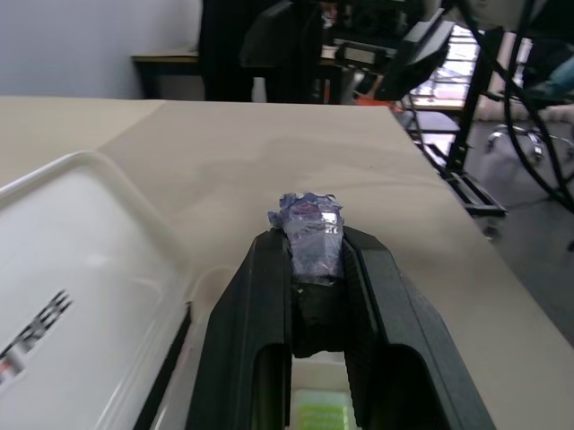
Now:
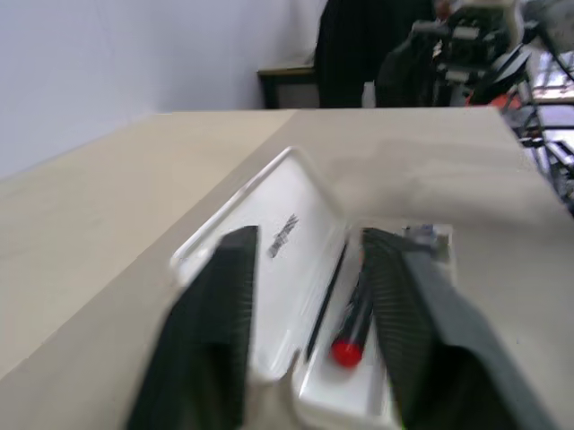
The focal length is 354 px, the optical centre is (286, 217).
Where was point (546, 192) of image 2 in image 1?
[458, 207]
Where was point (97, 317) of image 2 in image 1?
out of view
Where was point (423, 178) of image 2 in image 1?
[314, 191]
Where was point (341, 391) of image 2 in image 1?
out of view
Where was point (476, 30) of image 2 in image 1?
out of view
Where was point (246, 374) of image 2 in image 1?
on the gripper
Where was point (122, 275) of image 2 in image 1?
out of view
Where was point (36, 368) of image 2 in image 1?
out of view
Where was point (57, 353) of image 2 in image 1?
out of view
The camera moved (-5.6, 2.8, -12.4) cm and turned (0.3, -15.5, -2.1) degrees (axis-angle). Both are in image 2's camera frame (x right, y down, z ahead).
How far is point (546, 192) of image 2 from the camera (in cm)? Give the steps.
Match in image 1: (458, 207)
Lens distortion: too large to triangulate
Depth by eye ≈ 38.3 cm
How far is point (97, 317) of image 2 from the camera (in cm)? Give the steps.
Match in image 1: out of view, so can't triangulate
Depth by eye ≈ 26.2 cm
